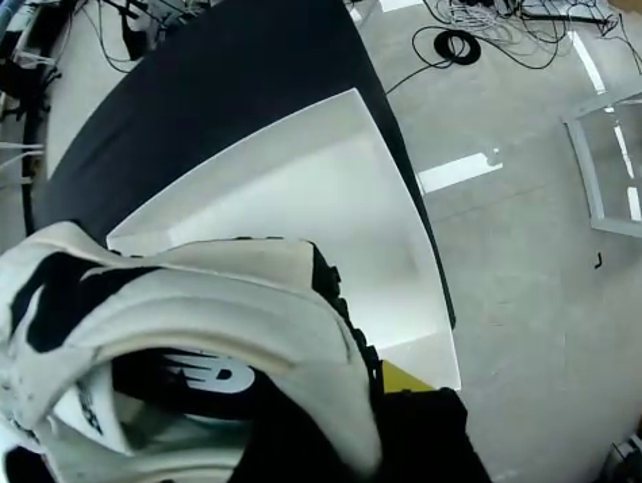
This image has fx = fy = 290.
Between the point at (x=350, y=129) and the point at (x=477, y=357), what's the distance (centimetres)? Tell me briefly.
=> Around 120.5 centimeters.
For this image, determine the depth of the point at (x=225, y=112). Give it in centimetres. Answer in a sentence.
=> That's 40.6 centimeters.
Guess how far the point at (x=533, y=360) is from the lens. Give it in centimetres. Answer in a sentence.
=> I'd estimate 100.6 centimeters.
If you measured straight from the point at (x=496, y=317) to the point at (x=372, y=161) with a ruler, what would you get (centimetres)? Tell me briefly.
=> 106.2 centimeters or so.
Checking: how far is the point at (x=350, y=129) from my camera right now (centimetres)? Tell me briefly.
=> Estimated at 34.1 centimeters.
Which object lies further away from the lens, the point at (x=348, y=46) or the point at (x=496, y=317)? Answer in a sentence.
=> The point at (x=496, y=317), it's more distant.
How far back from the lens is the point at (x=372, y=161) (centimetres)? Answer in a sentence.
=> That's 36.0 centimeters.
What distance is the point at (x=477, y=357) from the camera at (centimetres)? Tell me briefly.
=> About 108.0 centimeters.
